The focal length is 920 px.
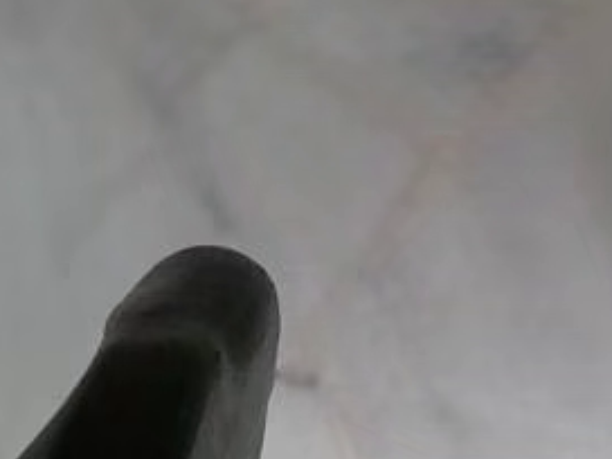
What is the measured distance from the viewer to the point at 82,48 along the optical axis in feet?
2.001

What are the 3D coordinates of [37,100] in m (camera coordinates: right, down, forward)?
(-0.170, -0.083, 0.619)

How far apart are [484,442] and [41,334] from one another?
304 millimetres

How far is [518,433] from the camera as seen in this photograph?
0.589 metres

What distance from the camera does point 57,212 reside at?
625 millimetres

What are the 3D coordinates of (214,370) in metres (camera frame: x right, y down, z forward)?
(-0.007, 0.012, 0.077)

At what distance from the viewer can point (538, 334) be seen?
22.79 inches

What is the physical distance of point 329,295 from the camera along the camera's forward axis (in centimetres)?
59.9

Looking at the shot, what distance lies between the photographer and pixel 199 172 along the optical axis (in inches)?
23.82

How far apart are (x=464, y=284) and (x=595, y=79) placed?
0.154m

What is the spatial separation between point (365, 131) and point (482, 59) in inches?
3.41

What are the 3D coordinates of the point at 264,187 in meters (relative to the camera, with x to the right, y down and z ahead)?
(-0.025, -0.026, 0.599)

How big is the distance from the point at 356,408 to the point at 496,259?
13.5cm

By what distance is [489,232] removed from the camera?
576mm

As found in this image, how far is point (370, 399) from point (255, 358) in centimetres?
52.4

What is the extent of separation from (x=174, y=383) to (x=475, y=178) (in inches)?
20.25

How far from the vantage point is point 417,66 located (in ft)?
1.876

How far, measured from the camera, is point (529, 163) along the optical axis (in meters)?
0.566
